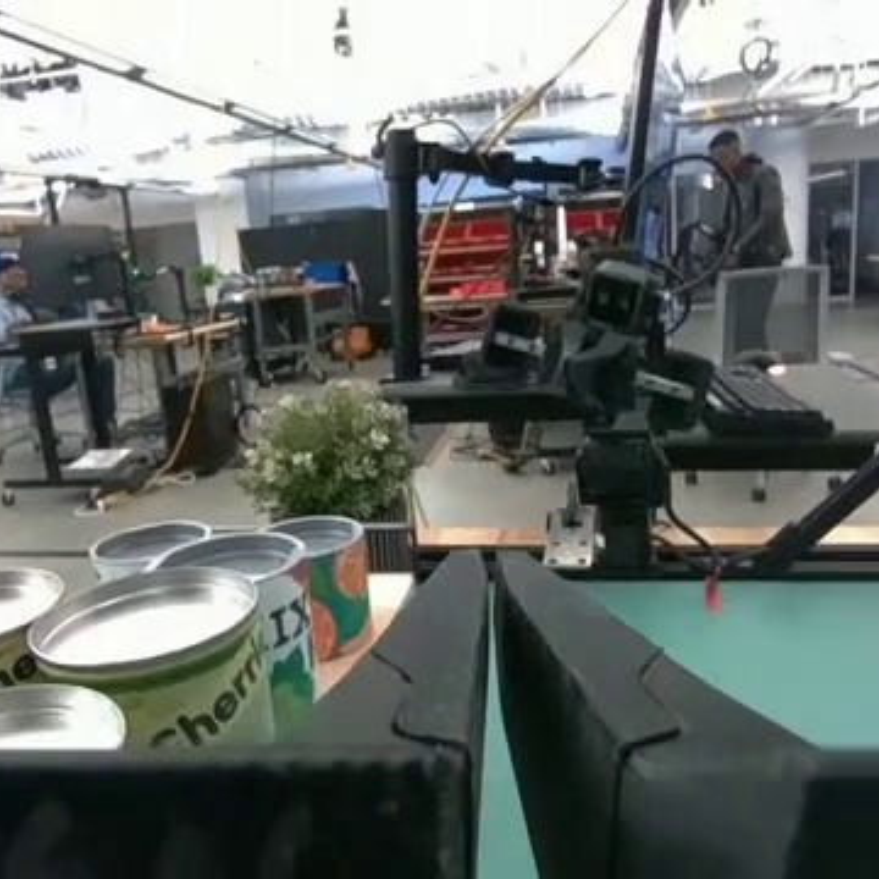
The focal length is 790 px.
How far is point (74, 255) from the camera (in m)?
4.522
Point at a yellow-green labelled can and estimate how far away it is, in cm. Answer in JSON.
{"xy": [152, 638], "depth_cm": 22.5}
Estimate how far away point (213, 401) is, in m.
4.907
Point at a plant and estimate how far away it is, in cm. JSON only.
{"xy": [330, 455], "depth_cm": 71.5}
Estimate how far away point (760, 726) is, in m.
0.061
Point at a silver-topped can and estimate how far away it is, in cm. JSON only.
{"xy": [282, 577], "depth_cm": 30.0}
